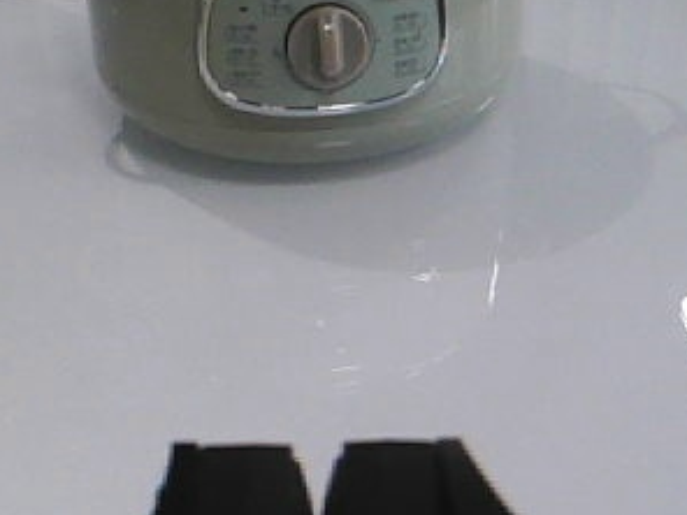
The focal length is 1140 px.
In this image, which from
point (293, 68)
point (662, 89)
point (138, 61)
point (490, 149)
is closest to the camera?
point (293, 68)

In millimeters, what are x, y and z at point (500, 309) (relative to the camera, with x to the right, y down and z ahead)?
(68, 23, 503)

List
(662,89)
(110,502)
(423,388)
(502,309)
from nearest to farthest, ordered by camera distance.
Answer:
(110,502)
(423,388)
(502,309)
(662,89)

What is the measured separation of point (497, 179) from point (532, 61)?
0.500ft

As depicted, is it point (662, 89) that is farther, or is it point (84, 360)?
point (662, 89)

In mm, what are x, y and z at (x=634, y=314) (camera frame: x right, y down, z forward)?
(126, 24, 500)

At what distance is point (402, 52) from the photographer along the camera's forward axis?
1.808 ft

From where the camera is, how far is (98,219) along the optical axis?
57.9cm

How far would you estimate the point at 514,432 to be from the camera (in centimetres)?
43.4

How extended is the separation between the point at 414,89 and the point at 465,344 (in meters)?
0.146

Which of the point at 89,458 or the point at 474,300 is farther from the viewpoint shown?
the point at 474,300

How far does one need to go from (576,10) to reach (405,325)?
1.249 feet

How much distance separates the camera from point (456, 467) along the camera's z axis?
112 mm

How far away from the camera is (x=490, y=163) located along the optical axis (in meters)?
0.620

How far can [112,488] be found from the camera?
423 millimetres

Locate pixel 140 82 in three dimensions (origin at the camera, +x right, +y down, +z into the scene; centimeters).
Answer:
(-10.6, -9.1, 58.8)

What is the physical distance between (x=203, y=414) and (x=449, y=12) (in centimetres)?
23.9

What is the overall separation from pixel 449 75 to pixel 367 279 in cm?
12.2

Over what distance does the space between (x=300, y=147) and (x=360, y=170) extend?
51 millimetres

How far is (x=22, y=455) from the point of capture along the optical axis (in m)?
0.439

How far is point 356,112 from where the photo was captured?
0.561 meters

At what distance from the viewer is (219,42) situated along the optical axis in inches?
21.33

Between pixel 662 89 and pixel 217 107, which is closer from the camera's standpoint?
pixel 217 107
